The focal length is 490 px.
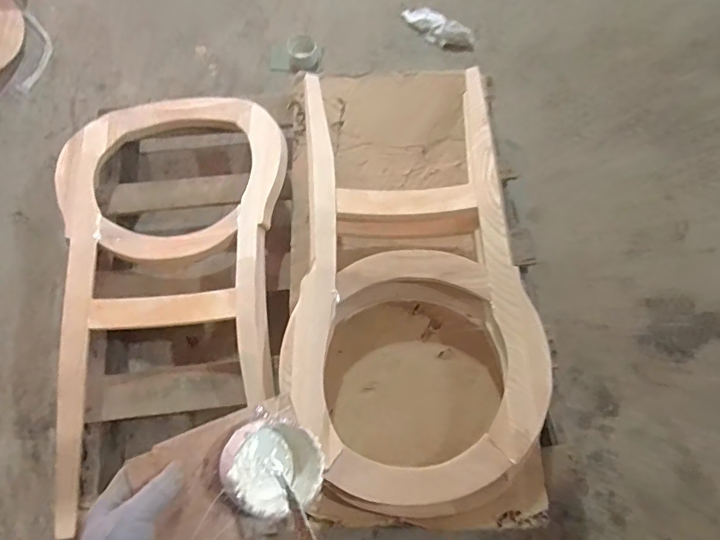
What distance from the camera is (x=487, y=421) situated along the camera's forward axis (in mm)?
922

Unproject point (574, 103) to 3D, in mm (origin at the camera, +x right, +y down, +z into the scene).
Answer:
(621, -481, 1428)

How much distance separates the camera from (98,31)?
1.546 m

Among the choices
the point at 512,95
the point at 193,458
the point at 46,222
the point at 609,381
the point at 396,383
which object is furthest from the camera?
the point at 512,95

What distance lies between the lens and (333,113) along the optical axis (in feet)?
4.124

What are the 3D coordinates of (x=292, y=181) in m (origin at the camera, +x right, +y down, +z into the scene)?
(-0.160, -0.209, 1.165)

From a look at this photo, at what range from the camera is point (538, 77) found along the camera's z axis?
1.447 m

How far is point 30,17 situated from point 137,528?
1730 mm

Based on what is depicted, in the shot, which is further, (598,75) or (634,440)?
(598,75)

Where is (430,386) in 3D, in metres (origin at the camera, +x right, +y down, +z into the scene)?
(0.138, 0.227, 0.963)

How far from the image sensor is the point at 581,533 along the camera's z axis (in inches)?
39.55

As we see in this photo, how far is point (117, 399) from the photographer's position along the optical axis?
0.998 m

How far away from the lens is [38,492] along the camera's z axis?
3.452 ft

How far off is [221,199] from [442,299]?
0.572 m

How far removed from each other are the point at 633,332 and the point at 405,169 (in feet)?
2.163

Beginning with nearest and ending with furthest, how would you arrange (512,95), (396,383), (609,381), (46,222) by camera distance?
(396,383), (609,381), (46,222), (512,95)

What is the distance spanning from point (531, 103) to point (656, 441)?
3.058ft

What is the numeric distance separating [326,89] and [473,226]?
56.4 cm

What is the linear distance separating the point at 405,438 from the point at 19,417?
34.52 inches

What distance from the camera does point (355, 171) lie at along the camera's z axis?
1.197 metres

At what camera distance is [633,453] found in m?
1.052

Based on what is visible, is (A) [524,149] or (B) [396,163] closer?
(B) [396,163]

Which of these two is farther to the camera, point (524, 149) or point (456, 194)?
point (524, 149)
